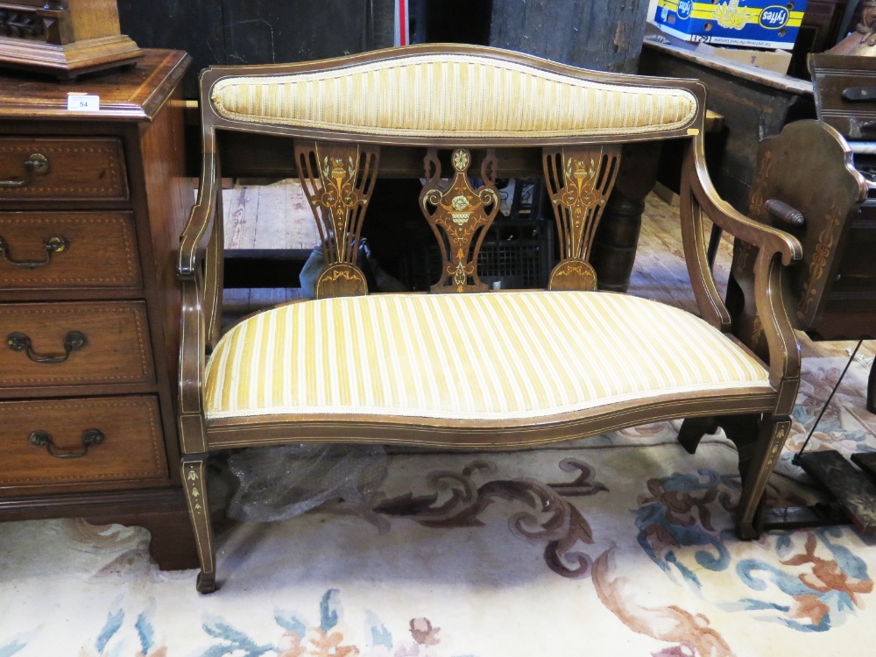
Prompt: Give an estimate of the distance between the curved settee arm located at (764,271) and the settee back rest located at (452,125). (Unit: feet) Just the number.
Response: 2.3

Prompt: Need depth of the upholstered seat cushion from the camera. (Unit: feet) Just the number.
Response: 6.4

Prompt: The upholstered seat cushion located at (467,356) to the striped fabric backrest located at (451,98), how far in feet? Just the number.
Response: 1.8

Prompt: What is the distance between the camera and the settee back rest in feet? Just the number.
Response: 6.9

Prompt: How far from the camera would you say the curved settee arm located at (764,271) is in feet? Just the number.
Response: 6.6

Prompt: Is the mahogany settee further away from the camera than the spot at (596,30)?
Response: Nope.

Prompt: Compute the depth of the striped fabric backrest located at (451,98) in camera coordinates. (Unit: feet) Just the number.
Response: 6.8

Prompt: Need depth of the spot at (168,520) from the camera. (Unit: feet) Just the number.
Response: 6.4

